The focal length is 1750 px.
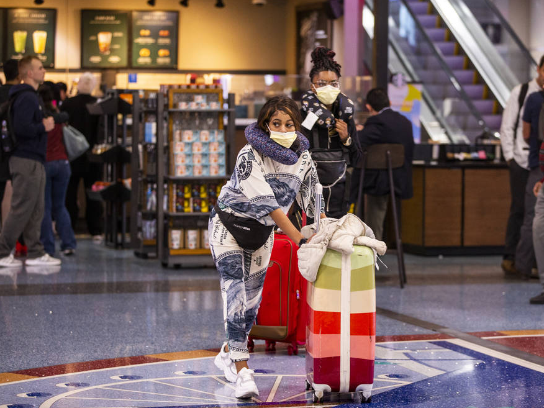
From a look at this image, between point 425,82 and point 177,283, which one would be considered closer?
point 177,283

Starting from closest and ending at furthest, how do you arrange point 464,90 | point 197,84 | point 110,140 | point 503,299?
point 503,299 < point 197,84 < point 110,140 < point 464,90

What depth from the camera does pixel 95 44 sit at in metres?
24.8

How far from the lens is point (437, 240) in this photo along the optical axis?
17.9 metres

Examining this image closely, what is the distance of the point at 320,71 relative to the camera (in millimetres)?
10300

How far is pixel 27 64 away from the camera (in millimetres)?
14800

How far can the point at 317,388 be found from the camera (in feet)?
24.0

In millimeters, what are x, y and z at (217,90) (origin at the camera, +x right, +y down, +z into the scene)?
(-489, -1022, 15765)

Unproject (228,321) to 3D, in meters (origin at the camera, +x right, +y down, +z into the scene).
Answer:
(-0.19, 0.51, 7.66)

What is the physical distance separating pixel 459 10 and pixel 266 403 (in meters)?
21.5

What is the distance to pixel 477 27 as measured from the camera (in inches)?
1080

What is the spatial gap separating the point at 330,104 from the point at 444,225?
7653mm

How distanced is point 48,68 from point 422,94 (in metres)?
5.05

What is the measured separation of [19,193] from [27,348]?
18.8 ft

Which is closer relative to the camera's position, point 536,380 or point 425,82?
point 536,380

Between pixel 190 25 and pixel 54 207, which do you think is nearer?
pixel 54 207

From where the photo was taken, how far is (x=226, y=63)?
85.8 ft

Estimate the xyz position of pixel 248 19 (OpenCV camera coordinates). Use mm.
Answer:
(-350, -2702, 25675)

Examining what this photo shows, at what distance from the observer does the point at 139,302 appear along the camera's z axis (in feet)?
40.8

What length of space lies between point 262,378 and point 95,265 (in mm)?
8225

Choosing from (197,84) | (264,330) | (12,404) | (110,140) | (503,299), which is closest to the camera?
(12,404)

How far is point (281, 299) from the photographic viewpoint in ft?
29.3

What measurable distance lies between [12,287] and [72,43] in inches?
418
